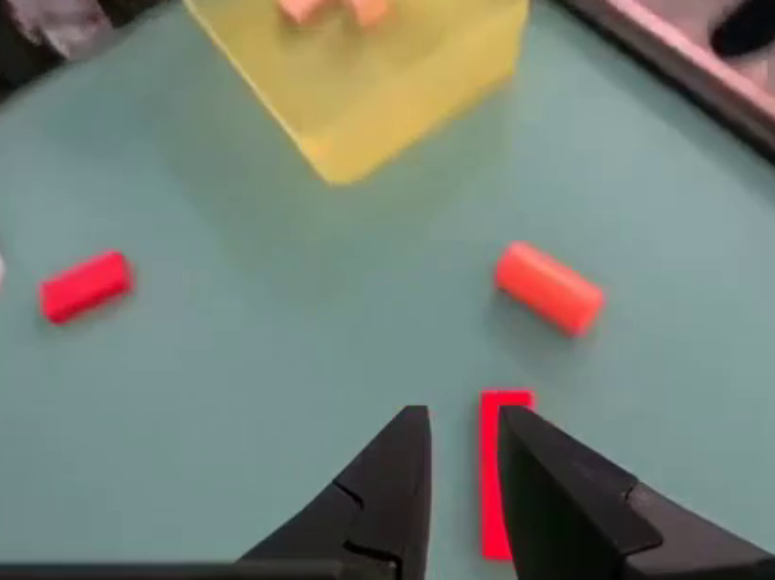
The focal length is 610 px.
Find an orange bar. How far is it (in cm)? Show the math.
Location: (537, 280)
Opposite edges: (504, 257), (594, 318)
Size in the image = √((594 − 504)² + (318 − 257)²) = 109 px
Real size ≈ 6.4 cm
Depth = focal length × real size ÷ size in the image = 610 × 6.4 ÷ 109 = 35.8 cm
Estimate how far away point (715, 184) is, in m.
0.388
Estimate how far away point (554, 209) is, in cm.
40.2
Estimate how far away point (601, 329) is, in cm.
36.5
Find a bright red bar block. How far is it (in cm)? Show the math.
Location: (77, 290)
Opposite edges: (42, 307), (129, 266)
Size in the image = √((129 − 42)² + (307 − 266)²) = 96 px
Real size ≈ 6.5 cm
Depth = focal length × real size ÷ size in the image = 610 × 6.5 ÷ 96 = 41.3 cm
